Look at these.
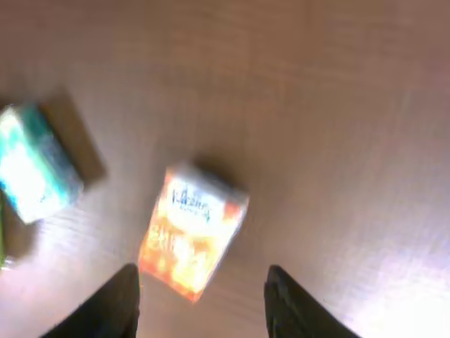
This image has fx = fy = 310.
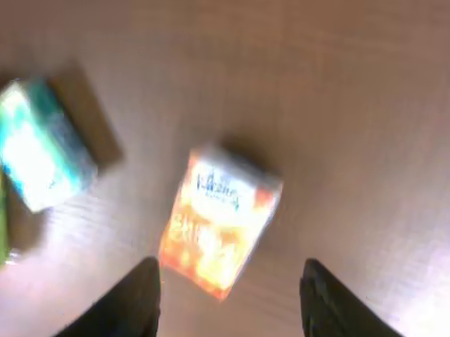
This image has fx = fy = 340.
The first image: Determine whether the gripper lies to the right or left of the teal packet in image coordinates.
right
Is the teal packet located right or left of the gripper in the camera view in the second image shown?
left
